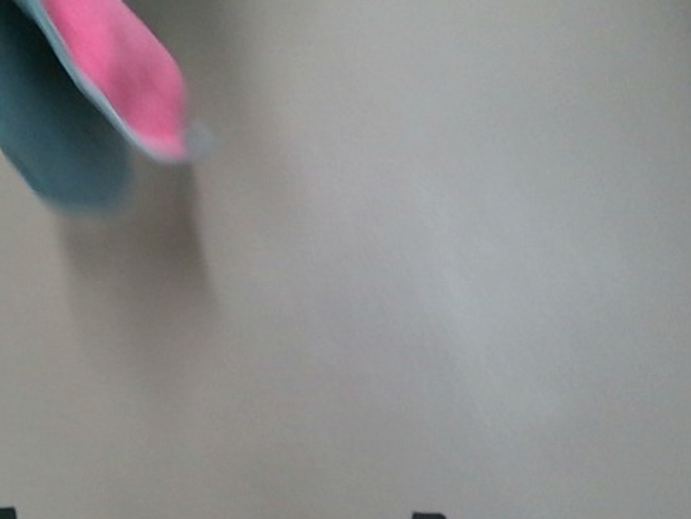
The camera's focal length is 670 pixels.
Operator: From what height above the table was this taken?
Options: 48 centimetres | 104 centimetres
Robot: 48 centimetres
